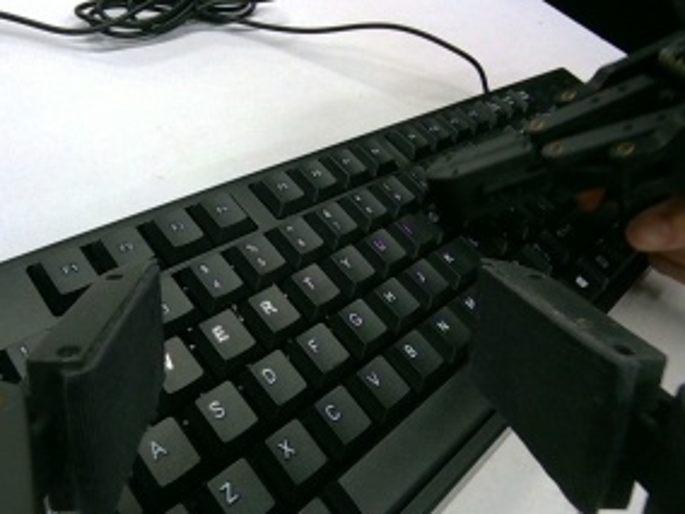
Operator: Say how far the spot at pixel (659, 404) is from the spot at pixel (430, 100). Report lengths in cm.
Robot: 29.0 cm.
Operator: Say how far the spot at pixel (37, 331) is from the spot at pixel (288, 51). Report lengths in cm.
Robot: 23.9 cm.
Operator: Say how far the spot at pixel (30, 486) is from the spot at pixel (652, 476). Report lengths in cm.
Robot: 7.3 cm.
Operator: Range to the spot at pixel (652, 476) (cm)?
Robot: 7.0 cm.
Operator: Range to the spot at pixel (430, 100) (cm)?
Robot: 33.8 cm.
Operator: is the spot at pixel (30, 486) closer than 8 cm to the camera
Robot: Yes.
